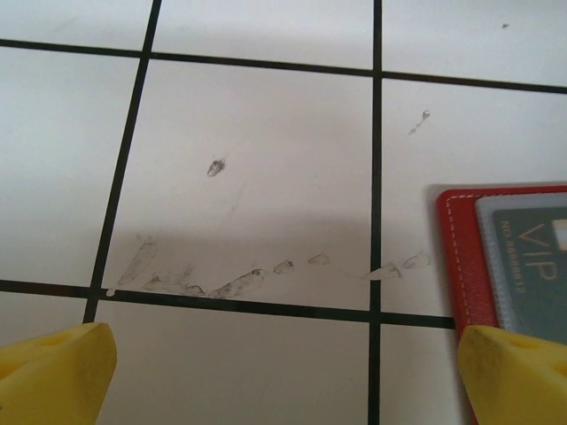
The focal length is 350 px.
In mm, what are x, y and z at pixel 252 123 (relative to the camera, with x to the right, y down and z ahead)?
(-12, -37, 142)

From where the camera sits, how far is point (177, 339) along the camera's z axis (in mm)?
120

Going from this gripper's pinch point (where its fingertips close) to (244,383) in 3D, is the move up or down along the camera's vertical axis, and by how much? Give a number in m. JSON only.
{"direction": "down", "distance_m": 0.023}

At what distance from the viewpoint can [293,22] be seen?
15.6cm

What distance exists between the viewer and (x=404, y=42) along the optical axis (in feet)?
0.506

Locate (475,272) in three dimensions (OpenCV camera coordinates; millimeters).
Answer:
(69, 21, 124)

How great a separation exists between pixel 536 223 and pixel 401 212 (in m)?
0.048

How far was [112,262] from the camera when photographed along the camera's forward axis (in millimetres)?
126

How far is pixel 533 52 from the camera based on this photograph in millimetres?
154

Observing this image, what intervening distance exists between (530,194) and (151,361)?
0.150 meters

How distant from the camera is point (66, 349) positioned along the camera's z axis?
76 mm

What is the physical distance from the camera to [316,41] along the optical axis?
15.3 centimetres

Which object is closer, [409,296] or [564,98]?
[409,296]

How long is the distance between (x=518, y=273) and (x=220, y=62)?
0.465 feet

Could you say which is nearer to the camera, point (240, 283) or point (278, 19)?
point (240, 283)

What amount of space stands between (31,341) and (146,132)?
0.284ft

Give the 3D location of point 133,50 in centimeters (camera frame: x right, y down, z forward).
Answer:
(-6.4, -7.1, 15.0)

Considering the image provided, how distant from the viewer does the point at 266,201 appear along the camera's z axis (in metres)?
0.134

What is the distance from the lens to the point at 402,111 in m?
0.145

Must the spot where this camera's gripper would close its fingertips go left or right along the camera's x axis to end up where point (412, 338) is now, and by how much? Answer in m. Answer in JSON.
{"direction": "right", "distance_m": 0.044}

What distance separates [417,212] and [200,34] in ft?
0.390

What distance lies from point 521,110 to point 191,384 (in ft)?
0.552

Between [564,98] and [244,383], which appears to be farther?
[564,98]

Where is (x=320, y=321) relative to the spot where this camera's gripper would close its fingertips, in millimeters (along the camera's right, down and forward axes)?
(12, 3, 29)

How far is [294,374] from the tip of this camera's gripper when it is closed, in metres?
0.032
